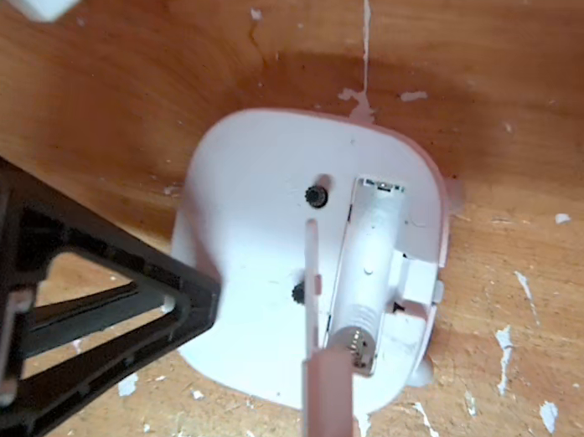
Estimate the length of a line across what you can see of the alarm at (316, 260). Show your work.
True size: about 9.1 cm
Endpoints: (171, 243), (442, 275)
Size in pixels = sqrt((442 - 171)^2 + (275 - 243)^2) = 273 px
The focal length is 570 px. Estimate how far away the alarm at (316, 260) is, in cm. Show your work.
Distance from the camera = focal length * true size / size in pixels = 570 * 9.1 / 273 = 19.0 cm
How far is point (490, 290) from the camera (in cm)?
21.2
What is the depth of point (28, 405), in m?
0.141
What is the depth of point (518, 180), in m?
0.212
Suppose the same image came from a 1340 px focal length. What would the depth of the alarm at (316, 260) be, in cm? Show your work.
Distance from the camera = focal length * true size / size in pixels = 1340 * 9.1 / 273 = 44.7 cm
